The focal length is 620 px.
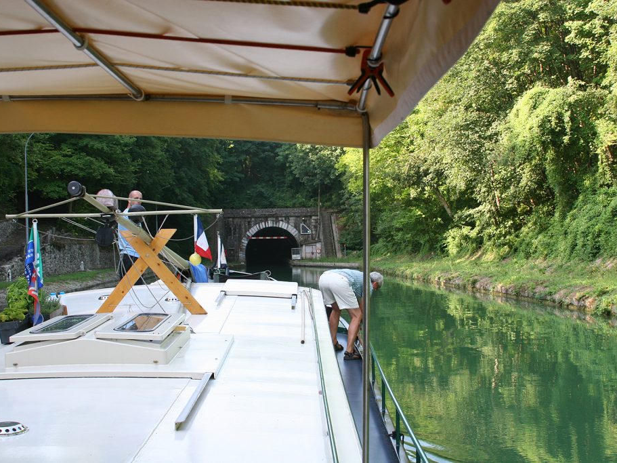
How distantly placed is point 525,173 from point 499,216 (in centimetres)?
322

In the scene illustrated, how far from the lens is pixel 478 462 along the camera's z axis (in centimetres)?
550

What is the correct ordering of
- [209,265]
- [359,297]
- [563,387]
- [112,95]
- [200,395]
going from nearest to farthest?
[112,95] → [200,395] → [359,297] → [563,387] → [209,265]

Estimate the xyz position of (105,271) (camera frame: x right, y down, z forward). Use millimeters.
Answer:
(-8082, 1596, 24745)

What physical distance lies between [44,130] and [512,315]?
13.0 meters

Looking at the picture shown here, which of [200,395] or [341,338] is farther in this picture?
[341,338]

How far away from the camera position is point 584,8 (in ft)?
58.7

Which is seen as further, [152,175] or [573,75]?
[152,175]

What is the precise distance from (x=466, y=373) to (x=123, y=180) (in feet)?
72.3

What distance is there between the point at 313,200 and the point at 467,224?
19431mm

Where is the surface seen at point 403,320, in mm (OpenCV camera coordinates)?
(2182, 2041, 14169)

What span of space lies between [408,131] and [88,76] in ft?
91.6

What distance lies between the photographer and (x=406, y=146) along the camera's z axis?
30425 millimetres

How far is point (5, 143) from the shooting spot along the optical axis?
1964 centimetres

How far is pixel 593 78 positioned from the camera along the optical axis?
743 inches

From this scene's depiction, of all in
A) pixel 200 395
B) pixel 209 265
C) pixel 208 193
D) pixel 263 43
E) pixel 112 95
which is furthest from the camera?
pixel 208 193

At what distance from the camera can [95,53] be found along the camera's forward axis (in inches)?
86.9

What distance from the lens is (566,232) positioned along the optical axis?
62.3 ft

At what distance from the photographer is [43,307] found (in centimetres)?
495

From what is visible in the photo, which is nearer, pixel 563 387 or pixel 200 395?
pixel 200 395

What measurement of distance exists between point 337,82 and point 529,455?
4.72 m

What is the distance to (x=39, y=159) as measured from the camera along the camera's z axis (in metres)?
23.1

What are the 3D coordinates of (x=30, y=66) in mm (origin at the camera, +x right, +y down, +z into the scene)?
(-1045, -619, 2336)
